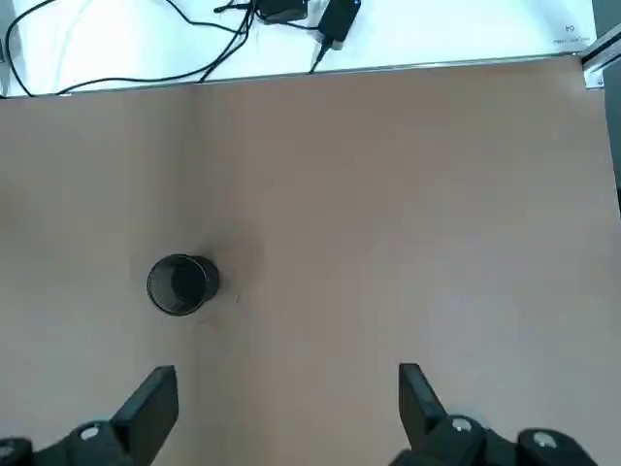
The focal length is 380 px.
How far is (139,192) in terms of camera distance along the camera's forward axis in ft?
2.104

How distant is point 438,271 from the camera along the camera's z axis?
25.33 inches

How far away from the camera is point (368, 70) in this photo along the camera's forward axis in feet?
2.193

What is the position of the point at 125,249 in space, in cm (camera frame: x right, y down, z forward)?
(-31.6, 2.6, 63.5)

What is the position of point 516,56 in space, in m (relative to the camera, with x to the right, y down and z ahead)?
(0.372, -0.323, 0.676)

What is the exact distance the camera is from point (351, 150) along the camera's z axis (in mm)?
652

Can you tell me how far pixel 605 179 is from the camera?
25.85 inches

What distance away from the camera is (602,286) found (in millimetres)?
647

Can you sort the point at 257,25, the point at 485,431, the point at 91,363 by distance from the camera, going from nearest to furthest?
the point at 485,431, the point at 91,363, the point at 257,25

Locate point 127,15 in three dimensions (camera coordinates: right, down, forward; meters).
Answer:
(-0.327, -0.391, 0.662)

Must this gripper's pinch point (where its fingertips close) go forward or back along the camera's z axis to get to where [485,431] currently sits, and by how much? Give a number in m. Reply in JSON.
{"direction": "back", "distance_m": 0.063}

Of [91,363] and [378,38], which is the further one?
[378,38]

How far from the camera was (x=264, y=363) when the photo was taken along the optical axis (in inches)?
24.76

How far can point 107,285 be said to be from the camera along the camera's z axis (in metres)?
0.631

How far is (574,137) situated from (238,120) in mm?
594

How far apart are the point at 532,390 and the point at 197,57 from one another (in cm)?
81.9

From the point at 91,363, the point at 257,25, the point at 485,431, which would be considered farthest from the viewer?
the point at 257,25

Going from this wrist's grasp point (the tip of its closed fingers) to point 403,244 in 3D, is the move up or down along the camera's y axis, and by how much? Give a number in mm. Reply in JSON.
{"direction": "up", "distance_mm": 38}

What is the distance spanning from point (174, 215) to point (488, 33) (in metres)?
0.648

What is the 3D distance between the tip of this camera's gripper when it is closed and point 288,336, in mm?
492

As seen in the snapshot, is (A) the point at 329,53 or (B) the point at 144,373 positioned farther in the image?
(A) the point at 329,53

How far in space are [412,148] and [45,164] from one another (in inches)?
25.04

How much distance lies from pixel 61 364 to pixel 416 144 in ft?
2.327

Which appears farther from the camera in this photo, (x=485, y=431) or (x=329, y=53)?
(x=329, y=53)

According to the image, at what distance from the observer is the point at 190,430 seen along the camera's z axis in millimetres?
620

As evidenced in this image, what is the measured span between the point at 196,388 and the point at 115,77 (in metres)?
0.556

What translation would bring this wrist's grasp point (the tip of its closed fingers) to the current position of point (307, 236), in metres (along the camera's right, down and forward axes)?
(0.001, -0.052, 0.487)
